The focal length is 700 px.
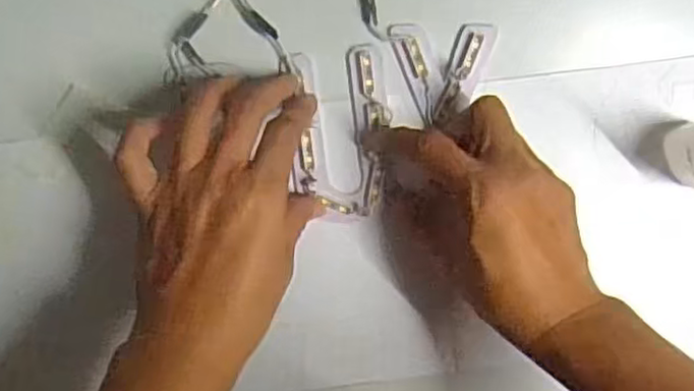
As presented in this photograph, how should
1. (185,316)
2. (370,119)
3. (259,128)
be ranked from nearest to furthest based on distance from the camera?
(185,316) → (259,128) → (370,119)

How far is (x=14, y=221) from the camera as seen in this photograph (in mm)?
457

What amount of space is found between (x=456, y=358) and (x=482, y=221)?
5.61 inches

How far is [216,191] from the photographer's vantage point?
1.198 feet

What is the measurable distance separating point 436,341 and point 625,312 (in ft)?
0.456

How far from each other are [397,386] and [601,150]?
0.211 meters

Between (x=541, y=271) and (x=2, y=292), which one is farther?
(x=2, y=292)

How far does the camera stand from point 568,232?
392mm

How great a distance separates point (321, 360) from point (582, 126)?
0.235 metres

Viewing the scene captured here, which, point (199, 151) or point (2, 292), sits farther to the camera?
point (2, 292)

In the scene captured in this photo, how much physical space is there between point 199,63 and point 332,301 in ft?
0.575

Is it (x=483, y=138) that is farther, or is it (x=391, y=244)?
(x=391, y=244)

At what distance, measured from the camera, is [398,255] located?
46.0cm

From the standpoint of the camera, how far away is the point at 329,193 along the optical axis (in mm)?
452

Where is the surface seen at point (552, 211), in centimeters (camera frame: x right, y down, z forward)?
(11.4, 0.9, 38.7)

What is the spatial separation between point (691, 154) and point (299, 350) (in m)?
0.280

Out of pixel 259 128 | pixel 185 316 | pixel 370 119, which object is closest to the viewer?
pixel 185 316

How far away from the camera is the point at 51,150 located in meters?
0.449

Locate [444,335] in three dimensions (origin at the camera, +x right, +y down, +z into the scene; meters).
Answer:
(0.065, 0.094, 0.471)

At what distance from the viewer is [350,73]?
0.440 metres

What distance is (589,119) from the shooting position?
1.482 ft

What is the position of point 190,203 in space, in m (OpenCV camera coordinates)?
(-0.081, 0.004, 0.368)

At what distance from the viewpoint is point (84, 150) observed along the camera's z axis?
17.84 inches
